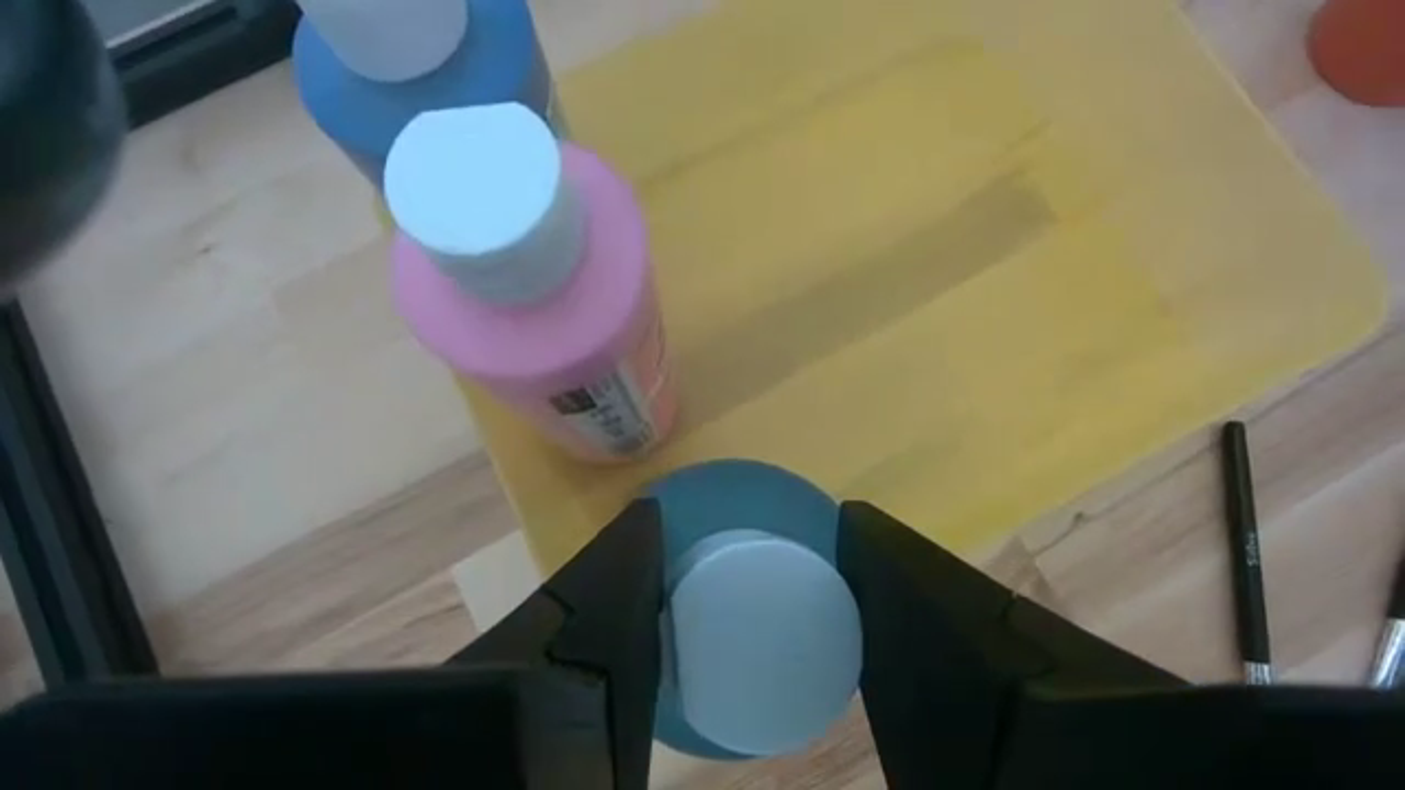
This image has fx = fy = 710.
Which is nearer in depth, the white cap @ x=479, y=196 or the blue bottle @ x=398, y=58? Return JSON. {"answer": "white cap"}
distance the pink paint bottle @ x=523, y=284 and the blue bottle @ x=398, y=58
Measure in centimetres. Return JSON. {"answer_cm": 5.3}
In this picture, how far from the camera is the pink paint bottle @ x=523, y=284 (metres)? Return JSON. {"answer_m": 0.115}
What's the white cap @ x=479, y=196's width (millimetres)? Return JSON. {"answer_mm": 24}
